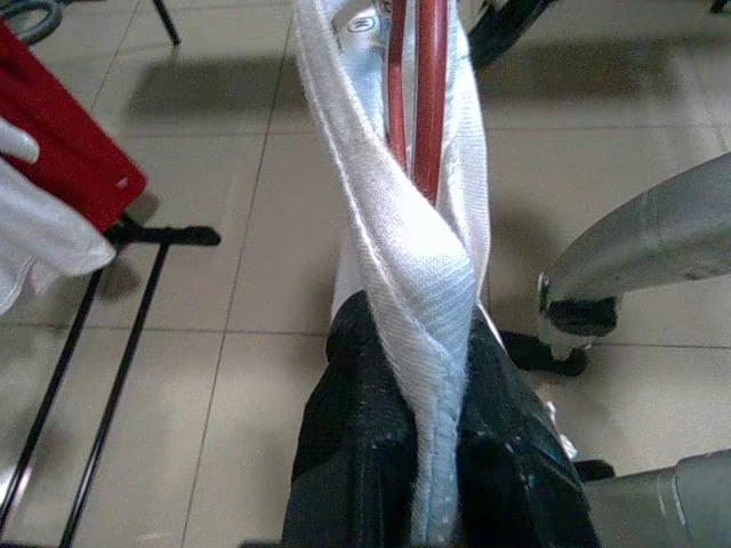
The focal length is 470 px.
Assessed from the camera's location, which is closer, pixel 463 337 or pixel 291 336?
pixel 463 337

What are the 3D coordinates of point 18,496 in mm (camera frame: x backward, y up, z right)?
(-871, -411, -669)

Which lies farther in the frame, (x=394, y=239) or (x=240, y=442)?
(x=240, y=442)

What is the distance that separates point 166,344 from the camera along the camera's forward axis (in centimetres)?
96.3

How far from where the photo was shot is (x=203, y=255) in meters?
1.04

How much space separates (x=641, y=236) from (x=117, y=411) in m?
0.95

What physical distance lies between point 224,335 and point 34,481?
1.444ft

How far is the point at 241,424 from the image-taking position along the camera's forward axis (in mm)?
884

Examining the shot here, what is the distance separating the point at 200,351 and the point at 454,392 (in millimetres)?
972

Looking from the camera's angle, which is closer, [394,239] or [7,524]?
[394,239]

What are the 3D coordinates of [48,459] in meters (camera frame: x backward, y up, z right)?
(-0.893, -0.352, -0.630)

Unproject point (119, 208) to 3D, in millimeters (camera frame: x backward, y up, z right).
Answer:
(-867, 133, -479)

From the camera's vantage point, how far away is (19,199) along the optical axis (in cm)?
62.4

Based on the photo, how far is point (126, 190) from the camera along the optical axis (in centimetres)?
86.3

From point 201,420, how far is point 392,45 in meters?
0.92

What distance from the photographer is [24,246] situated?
67.2cm

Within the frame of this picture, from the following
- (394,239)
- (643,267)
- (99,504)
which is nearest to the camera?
(394,239)

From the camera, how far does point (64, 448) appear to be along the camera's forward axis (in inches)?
35.39

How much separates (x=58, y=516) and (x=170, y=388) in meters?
0.29

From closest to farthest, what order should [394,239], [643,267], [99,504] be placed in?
1. [394,239]
2. [643,267]
3. [99,504]

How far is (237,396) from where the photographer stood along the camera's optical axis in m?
0.91

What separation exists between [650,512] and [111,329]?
1003 millimetres

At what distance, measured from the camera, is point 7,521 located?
0.86 meters
